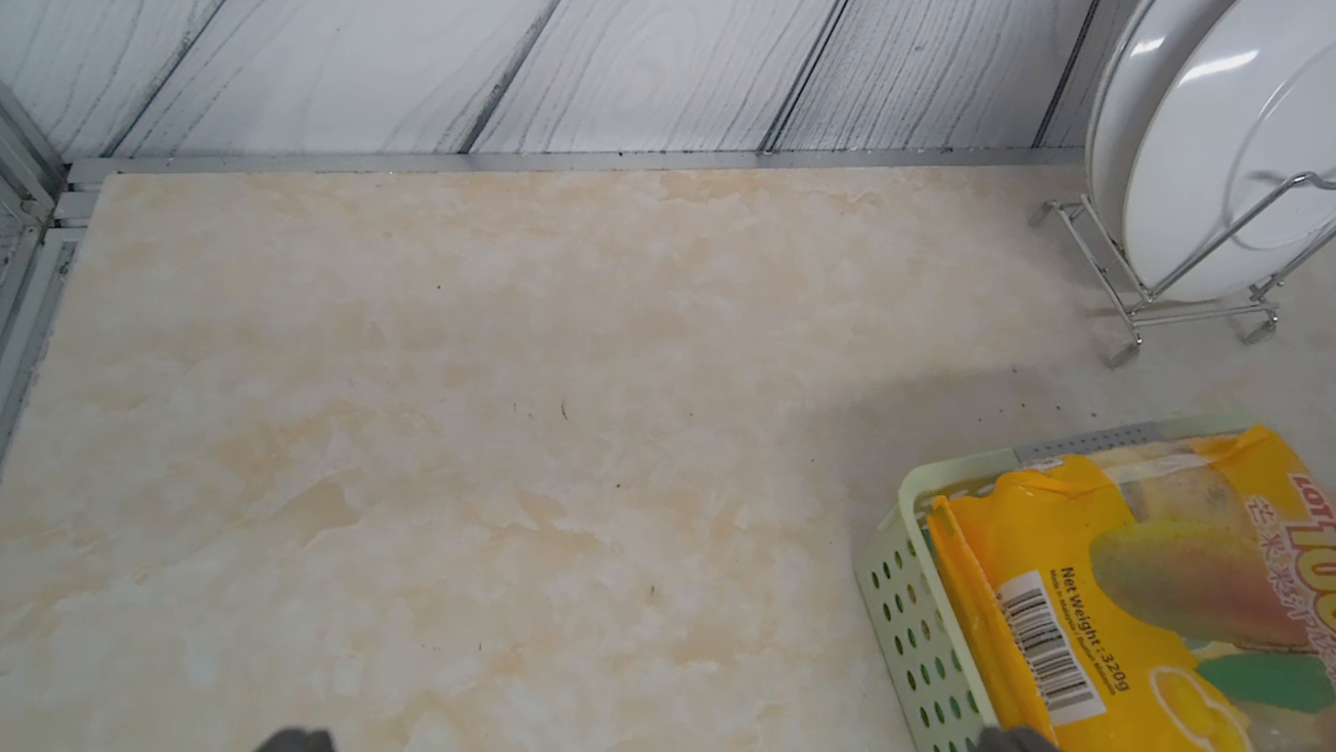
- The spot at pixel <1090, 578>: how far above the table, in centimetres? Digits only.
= 11.1
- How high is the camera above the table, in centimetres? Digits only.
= 34.9
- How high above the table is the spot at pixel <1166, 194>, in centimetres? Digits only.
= 10.4
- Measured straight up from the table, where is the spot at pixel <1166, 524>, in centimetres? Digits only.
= 11.4
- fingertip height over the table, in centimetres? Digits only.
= 24.2
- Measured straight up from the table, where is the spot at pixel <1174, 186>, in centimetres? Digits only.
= 10.9
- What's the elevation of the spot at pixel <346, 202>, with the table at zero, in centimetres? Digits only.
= 0.0
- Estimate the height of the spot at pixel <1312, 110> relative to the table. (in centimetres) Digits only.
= 14.9
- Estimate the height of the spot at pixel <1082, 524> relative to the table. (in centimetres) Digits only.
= 11.2
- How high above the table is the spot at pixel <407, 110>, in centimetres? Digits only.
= 2.0
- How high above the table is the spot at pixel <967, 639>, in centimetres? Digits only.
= 7.7
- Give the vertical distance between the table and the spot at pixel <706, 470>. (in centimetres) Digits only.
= 0.0
